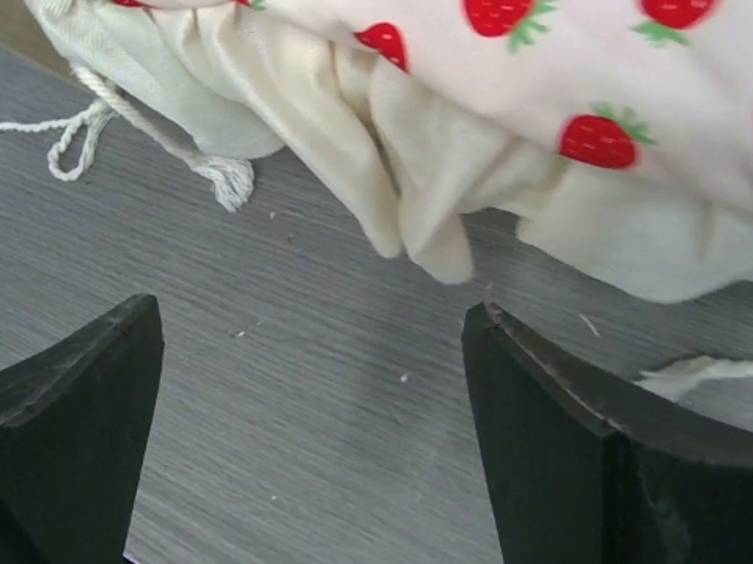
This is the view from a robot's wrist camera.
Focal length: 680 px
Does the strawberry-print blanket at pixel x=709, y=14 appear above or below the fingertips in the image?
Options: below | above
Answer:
above
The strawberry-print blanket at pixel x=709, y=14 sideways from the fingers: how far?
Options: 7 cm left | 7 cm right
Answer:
7 cm right
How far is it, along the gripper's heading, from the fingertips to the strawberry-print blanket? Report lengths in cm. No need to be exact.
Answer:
3 cm
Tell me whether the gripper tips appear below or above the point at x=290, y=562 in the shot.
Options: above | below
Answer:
above
